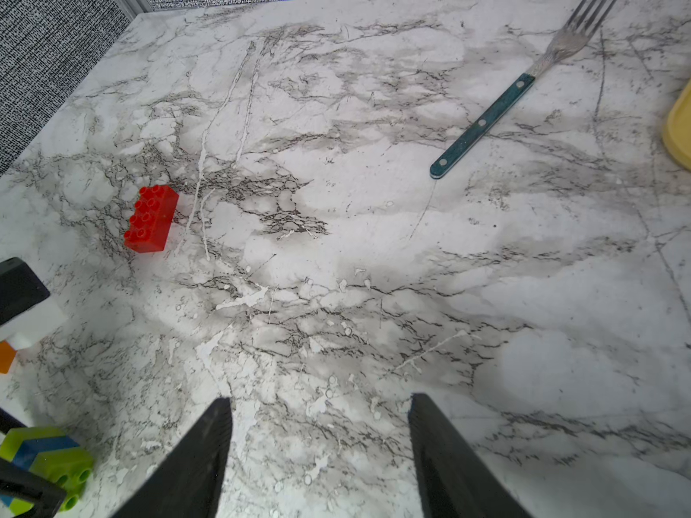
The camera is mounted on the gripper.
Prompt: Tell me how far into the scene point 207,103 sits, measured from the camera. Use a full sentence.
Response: Along the camera's viewing axis, point 207,103 is 36.0 centimeters out.

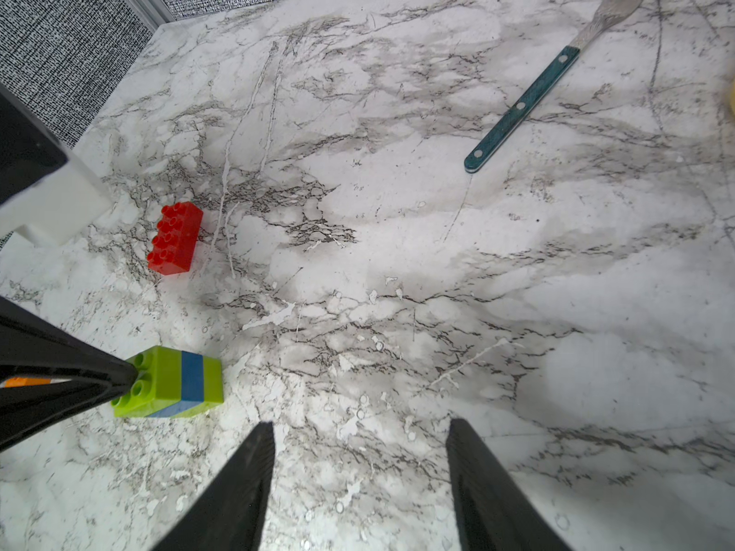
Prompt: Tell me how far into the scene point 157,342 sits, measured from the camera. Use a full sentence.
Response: Along the camera's viewing axis, point 157,342 is 27.3 centimeters out.

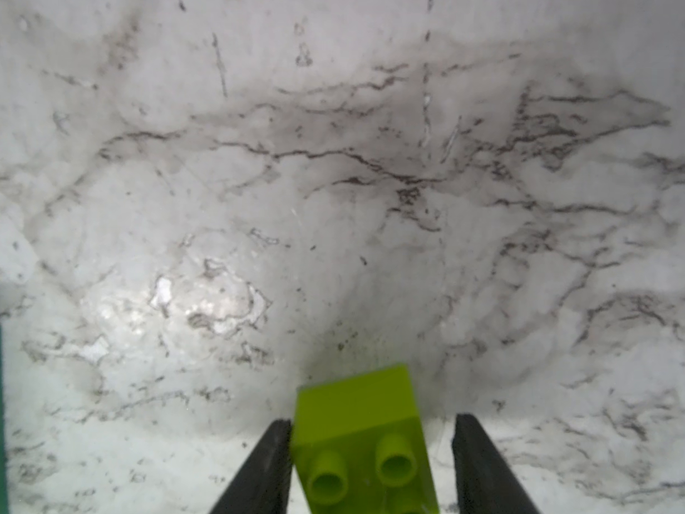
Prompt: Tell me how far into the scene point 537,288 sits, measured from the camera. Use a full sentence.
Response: Along the camera's viewing axis, point 537,288 is 10.1 centimeters out.

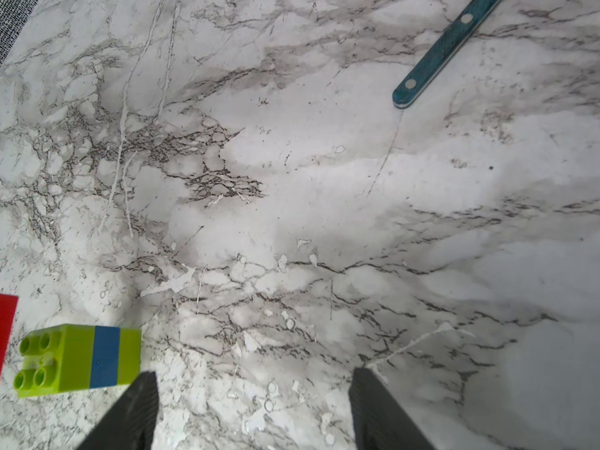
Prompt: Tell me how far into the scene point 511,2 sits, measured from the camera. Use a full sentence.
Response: Along the camera's viewing axis, point 511,2 is 20.1 centimeters out.

